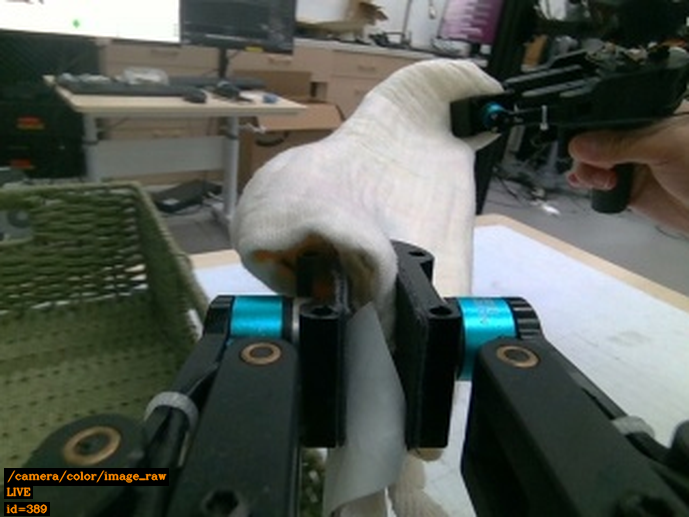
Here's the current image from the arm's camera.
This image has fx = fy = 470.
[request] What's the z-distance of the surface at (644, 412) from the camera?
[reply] Estimated at 41 cm.
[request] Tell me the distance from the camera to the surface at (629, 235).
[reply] Approximately 293 cm.
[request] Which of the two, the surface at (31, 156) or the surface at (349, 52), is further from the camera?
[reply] The surface at (349, 52), I'd say.
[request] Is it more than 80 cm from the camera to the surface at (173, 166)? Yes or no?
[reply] yes
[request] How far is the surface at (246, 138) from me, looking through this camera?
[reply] 246 cm.
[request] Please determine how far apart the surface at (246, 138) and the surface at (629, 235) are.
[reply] Roughly 235 cm.
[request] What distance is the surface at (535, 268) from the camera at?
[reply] I'd say 66 cm.
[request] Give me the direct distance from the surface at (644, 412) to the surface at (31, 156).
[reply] approx 283 cm
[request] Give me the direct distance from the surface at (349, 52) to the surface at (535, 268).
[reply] It comes to 257 cm.
